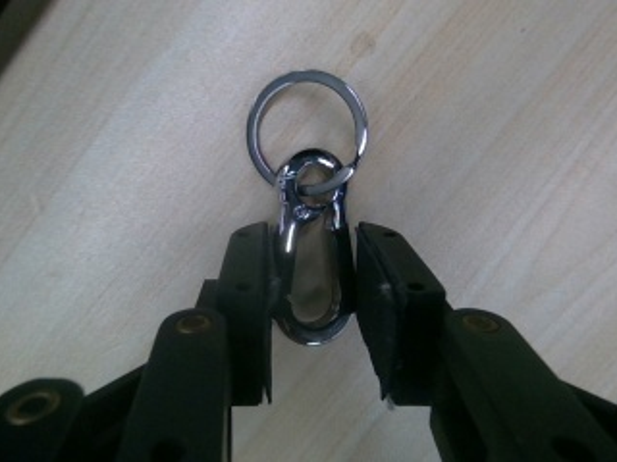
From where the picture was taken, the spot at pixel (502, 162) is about 117mm away.
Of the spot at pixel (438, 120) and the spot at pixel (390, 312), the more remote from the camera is the spot at pixel (438, 120).
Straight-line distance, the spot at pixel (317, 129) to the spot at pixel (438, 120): 32mm.
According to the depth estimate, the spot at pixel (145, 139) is 103mm from the camera.
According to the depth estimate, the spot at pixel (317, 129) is 109mm from the camera.
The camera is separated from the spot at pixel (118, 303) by 108mm.
